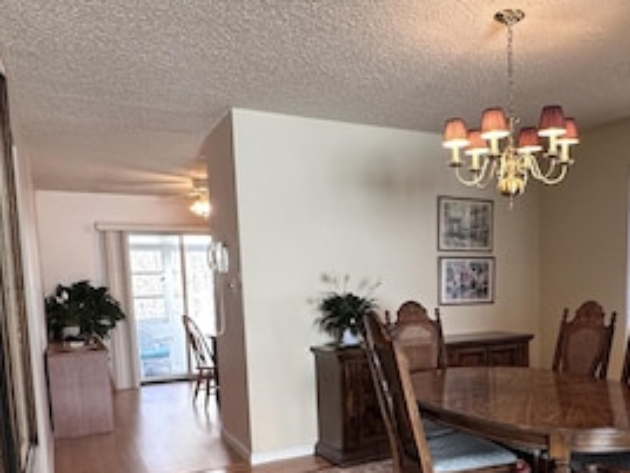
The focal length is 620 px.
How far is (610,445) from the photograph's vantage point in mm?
1929

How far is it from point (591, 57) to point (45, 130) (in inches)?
148

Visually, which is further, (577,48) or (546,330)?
(546,330)

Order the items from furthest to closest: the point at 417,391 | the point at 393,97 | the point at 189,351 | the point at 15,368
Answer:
the point at 189,351
the point at 393,97
the point at 417,391
the point at 15,368

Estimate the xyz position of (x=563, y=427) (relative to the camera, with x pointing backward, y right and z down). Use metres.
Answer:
(-2.00, 0.89, 0.68)

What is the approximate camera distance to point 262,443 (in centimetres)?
432

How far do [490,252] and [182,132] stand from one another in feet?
8.51

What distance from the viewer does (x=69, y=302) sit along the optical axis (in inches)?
244

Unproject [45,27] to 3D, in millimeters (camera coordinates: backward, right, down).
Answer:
(-3212, -1121, -868)

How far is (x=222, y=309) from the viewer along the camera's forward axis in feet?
17.1

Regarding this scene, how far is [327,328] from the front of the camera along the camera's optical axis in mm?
4542

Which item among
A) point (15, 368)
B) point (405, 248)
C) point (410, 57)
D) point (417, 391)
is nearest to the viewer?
point (15, 368)

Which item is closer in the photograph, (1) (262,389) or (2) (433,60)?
(2) (433,60)

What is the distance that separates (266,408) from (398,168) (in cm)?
207

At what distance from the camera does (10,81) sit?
395 centimetres

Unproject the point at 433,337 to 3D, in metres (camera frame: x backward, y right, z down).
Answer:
(-3.93, 0.80, 0.67)

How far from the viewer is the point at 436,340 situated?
3917 millimetres

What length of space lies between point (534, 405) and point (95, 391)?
435 centimetres

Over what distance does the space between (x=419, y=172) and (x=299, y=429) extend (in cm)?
220

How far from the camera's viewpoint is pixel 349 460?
13.4 ft

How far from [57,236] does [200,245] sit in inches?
65.4

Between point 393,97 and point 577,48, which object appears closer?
point 577,48

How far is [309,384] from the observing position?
4.52 m
